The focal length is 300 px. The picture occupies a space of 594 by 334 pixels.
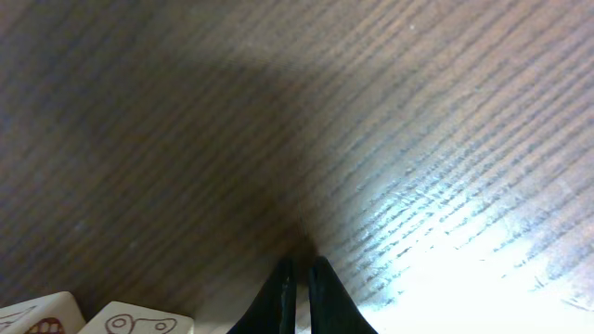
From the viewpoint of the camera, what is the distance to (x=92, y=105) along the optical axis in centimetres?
8.9

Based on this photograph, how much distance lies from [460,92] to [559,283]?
0.234ft

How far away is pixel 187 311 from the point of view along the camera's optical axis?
10.0cm

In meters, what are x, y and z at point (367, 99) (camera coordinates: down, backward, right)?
(-0.020, -0.088, 0.020)

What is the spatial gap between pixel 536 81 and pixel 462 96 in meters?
0.022

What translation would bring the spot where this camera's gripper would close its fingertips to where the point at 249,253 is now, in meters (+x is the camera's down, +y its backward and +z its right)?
(-0.006, -0.001, -0.015)

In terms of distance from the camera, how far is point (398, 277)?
0.320ft

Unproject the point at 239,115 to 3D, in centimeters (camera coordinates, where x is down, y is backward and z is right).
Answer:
(-1.5, -8.9, -1.8)

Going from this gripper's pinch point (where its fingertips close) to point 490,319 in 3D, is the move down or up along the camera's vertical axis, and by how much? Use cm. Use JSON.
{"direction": "down", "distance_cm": 1.7}

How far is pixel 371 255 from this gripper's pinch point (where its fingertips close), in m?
0.025

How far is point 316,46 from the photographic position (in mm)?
86

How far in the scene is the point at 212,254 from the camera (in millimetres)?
96

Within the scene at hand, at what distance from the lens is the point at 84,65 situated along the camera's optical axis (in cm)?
8.7

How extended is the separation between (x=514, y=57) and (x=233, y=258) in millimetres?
103

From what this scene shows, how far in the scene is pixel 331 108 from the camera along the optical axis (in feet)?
0.291

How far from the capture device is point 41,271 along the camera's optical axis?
97 millimetres

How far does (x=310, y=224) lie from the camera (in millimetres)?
95

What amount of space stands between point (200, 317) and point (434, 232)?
82 mm

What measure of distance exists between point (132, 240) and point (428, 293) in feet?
0.320

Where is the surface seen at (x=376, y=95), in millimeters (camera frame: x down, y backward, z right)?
(-21, -88, 22)

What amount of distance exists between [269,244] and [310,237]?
0.043ft

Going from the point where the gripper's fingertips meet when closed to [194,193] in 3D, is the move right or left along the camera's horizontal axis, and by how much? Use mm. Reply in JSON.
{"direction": "left", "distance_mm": 31}
